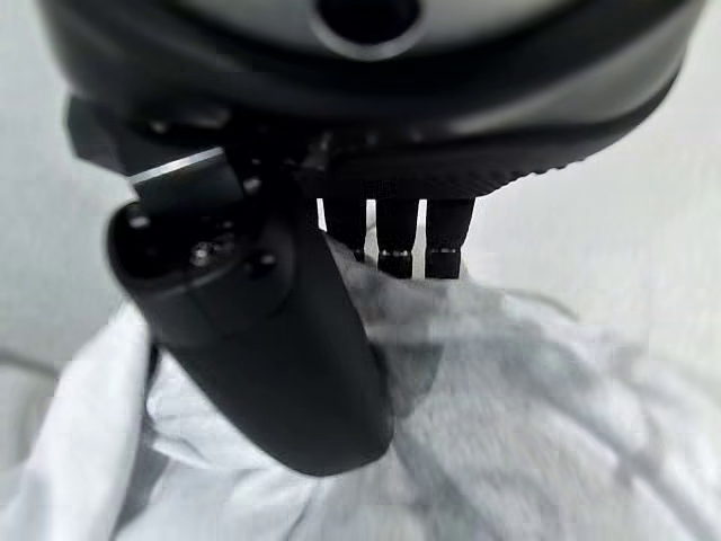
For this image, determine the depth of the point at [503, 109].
6.1 cm
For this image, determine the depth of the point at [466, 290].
12.0 cm
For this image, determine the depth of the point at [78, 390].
10.3 cm
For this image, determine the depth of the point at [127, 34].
4.7 cm
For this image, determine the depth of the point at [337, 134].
5.9 cm
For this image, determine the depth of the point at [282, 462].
9.4 cm
